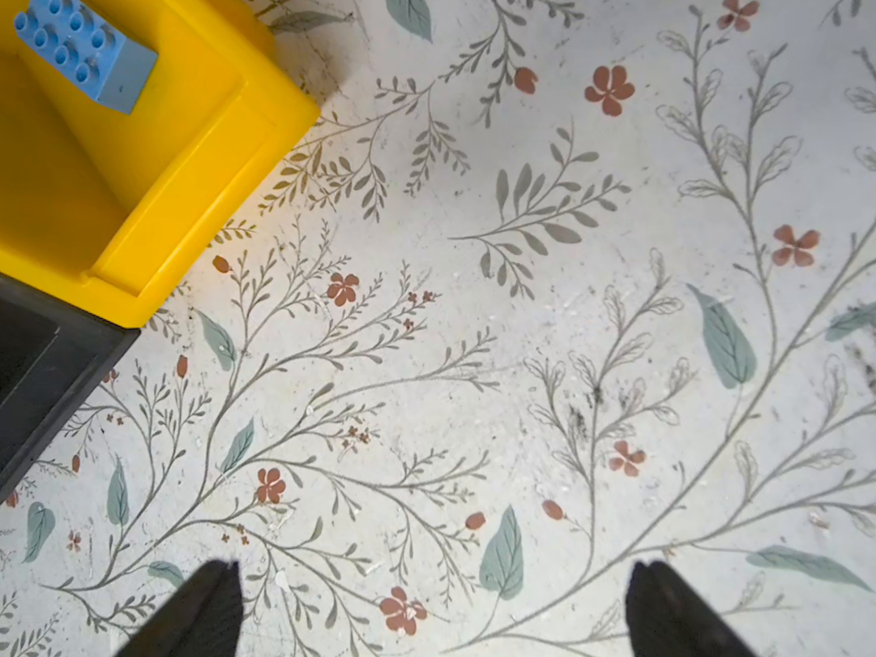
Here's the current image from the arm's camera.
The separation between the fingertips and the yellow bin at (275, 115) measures 163 millimeters.
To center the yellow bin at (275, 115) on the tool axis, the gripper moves 62 millimeters left and 50 millimeters up.
